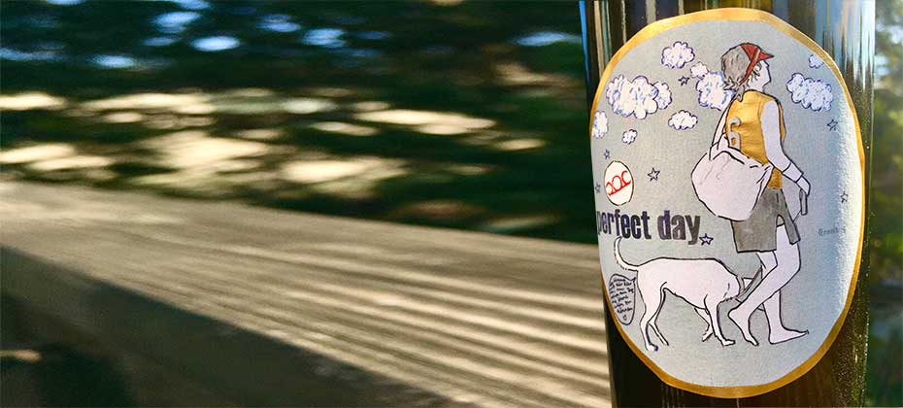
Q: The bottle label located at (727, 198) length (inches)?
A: 3.9 inches.
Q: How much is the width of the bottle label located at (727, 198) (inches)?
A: 2.7 inches.
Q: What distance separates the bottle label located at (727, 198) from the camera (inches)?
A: 12.5 inches.
